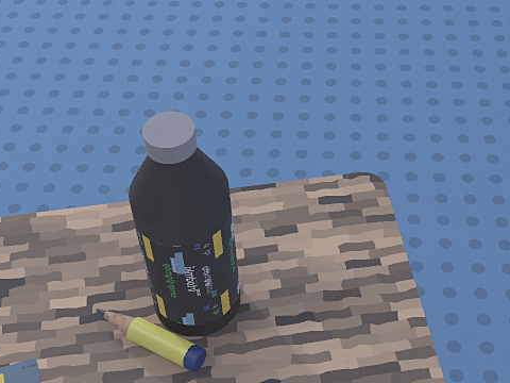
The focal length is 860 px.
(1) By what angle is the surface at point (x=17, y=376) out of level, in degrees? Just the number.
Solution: 0
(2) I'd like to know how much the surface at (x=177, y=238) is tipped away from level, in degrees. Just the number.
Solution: 90
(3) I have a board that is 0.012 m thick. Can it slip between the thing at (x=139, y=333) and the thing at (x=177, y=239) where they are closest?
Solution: No.
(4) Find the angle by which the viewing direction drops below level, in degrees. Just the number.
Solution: 48
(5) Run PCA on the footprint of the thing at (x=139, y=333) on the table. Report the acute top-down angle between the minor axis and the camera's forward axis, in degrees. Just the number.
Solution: 30
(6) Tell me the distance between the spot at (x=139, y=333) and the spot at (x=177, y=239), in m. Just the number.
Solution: 0.100
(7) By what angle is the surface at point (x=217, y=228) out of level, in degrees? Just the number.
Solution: 90
